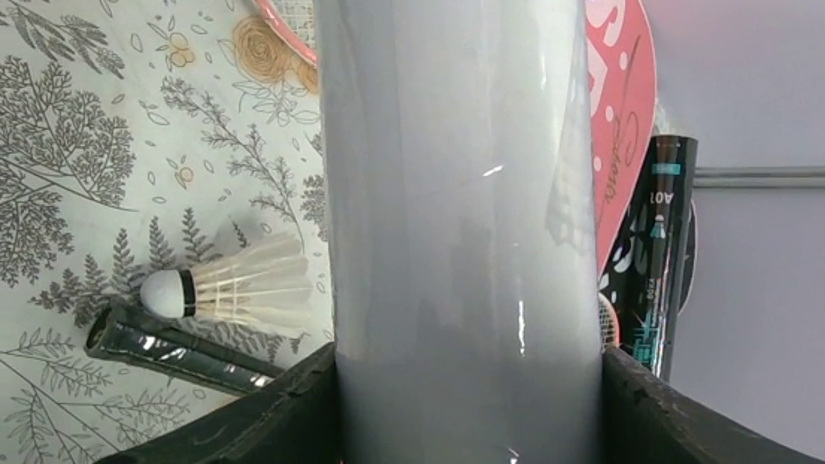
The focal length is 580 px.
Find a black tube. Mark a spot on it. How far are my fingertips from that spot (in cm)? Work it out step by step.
Where the fingertips would meet: pixel (472, 358), depth ≈ 14.9 cm
Black tube: pixel (664, 187), depth ≈ 76.1 cm
Ahead = object depth - fingertip depth = 76.1 - 14.9 = 61.2 cm
Right of the fingertips ≈ 24.4 cm
Down from the fingertips ≈ -14.5 cm
Total distance = sqrt(ahead^2 + right^2 + down^2) = sqrt(61.2^2 + 24.4^2 + (-14.5)^2) = 67.5 cm
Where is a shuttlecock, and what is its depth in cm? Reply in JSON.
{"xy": [257, 288], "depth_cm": 32.4}
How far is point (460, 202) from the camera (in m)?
0.108
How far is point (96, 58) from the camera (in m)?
0.287
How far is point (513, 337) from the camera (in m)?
0.110
